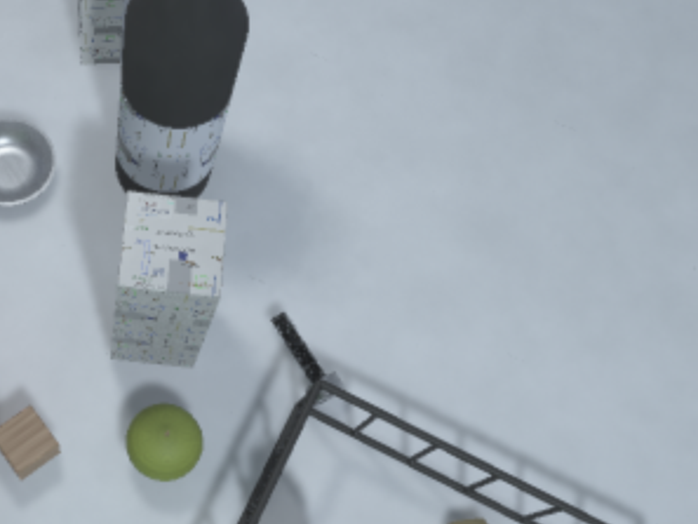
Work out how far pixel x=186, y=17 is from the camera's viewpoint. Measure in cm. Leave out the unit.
68.1
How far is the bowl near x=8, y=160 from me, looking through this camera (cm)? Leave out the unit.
89.7
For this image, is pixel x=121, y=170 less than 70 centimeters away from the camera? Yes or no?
No
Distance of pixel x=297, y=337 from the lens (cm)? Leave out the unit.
88.6
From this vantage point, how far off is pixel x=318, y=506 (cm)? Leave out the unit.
86.1
